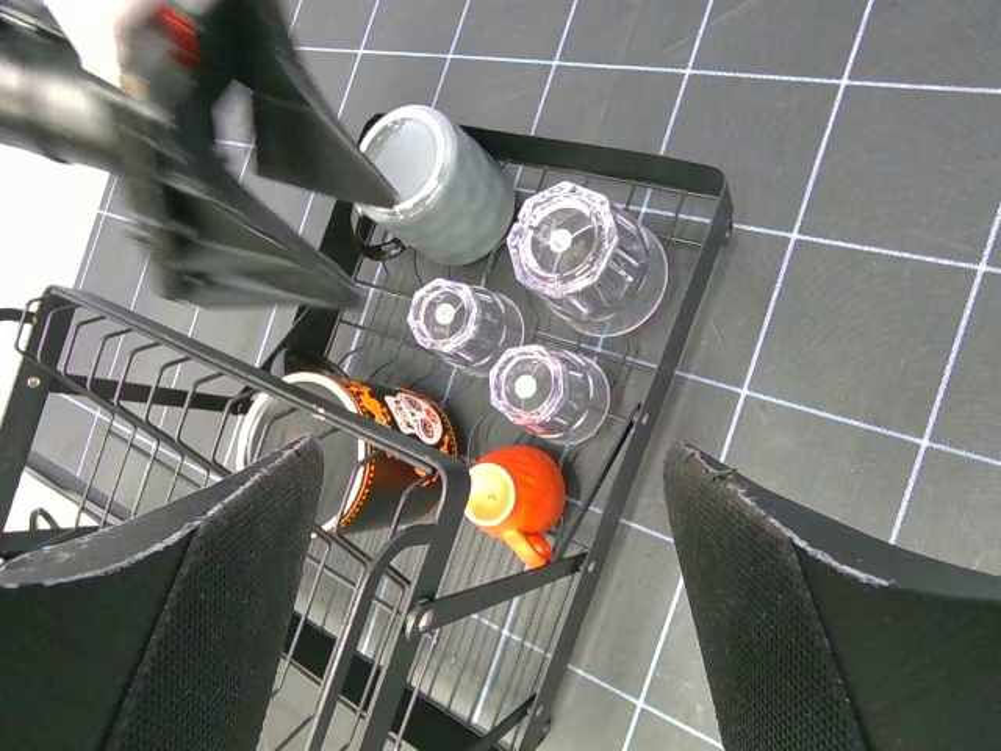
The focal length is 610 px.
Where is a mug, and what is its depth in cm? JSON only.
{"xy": [380, 481], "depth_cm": 36.4}
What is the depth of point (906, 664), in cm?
6.1
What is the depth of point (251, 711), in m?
0.107
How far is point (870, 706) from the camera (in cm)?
6.8
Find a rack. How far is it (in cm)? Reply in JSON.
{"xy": [446, 671], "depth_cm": 46.2}
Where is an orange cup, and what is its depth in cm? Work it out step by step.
Position in the image: (516, 504)
Edge pixels: (504, 540), (527, 445)
Size in the image = sqrt((527 - 504)^2 + (540 - 445)^2) = 98 px
True size: about 6.2 cm
Depth = focal length * true size / size in the image = 610 * 6.2 / 98 = 38.6 cm
